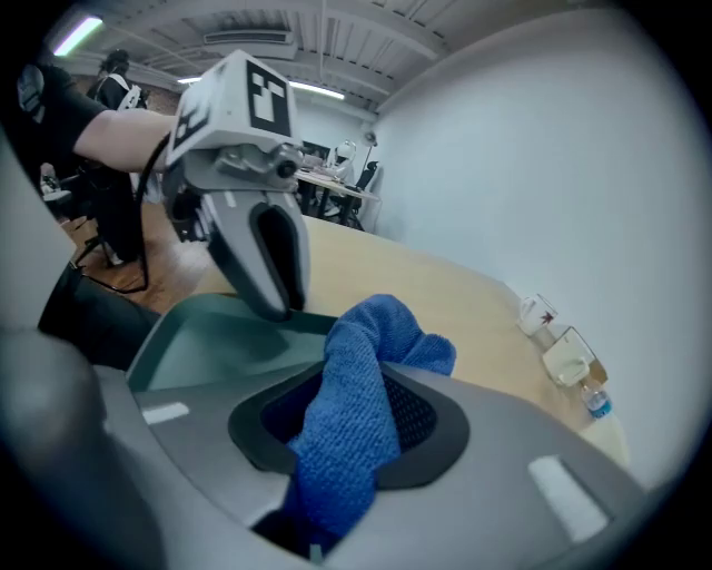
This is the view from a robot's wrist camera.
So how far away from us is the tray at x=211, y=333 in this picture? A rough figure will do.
11 centimeters.
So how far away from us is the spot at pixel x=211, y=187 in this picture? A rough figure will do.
8 centimeters.
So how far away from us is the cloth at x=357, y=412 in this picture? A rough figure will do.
7 centimeters.
